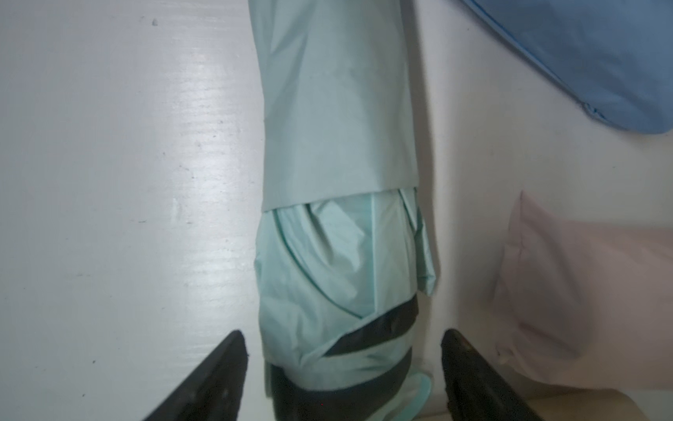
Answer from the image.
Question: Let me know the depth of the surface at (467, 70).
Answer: 0.133 metres

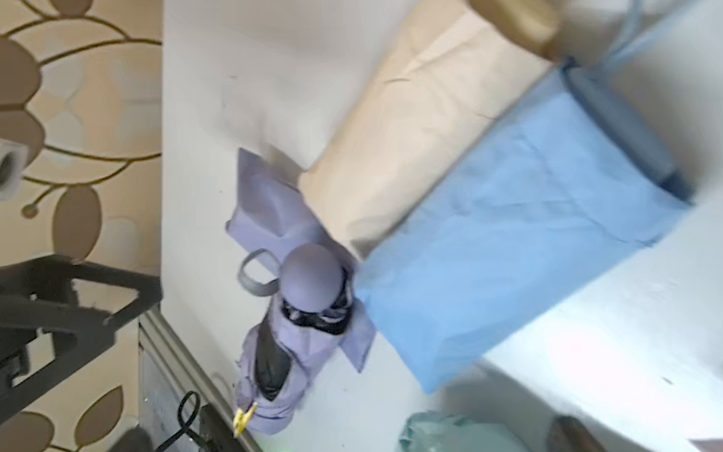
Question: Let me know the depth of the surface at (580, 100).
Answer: 0.198 metres

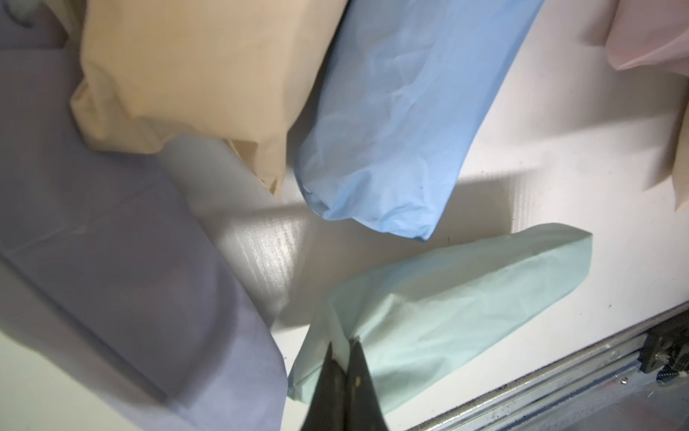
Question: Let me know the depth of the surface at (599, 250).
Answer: 0.219 metres

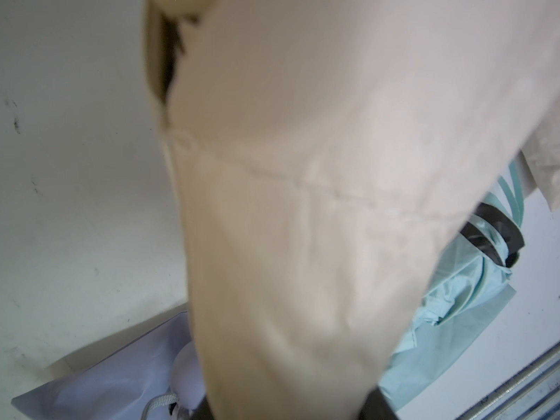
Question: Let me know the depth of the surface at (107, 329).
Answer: 0.195 metres

